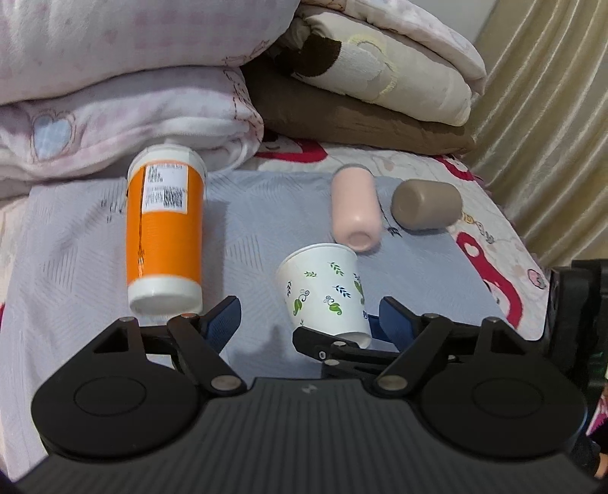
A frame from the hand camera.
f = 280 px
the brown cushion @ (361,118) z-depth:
52.1 centimetres.
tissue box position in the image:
Tissue box not found.
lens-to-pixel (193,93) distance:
27.5 centimetres.
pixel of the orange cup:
(165,232)
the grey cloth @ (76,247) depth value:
21.5 centimetres.
